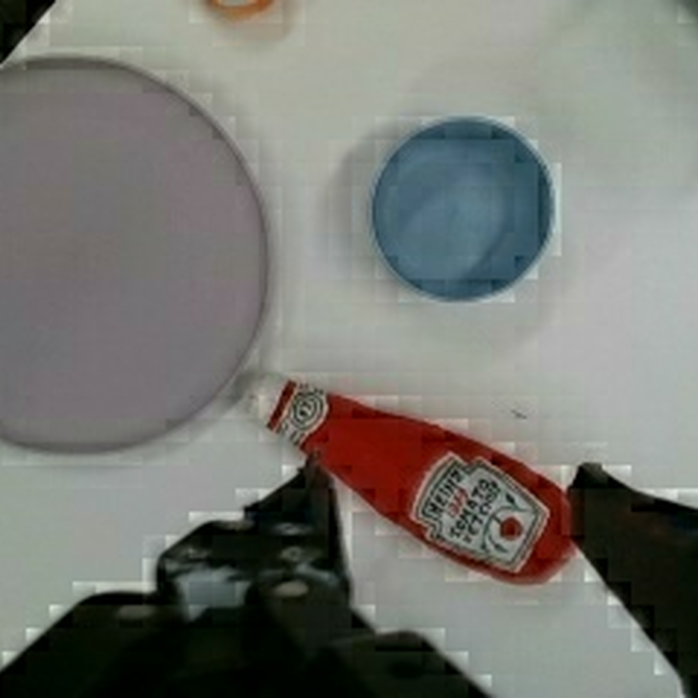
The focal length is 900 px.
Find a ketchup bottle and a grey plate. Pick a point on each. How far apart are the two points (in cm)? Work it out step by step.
Ketchup bottle: pixel (417, 481), depth ≈ 54.0 cm
Grey plate: pixel (68, 248), depth ≈ 56.6 cm
Offset in the image plane ≈ 25.9 cm
Depth offset = 56.6 − 54.0 = 2.6 cm
Straight-line distance = √(offset in the image plane² + depth offset²) = √(25.9² + 2.6²) = 26.0 cm
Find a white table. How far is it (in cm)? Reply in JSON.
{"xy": [673, 335], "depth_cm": 59.4}
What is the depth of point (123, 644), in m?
0.098
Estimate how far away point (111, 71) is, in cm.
55.0
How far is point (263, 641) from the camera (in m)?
0.101
